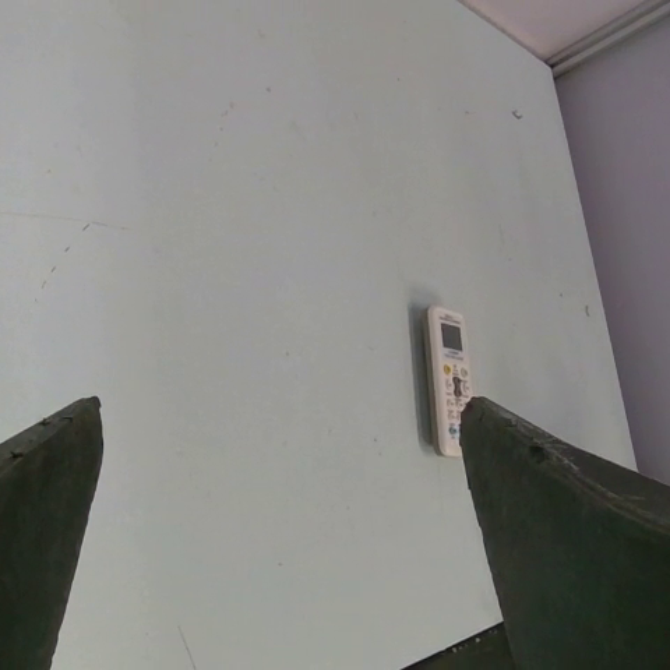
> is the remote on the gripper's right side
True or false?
True
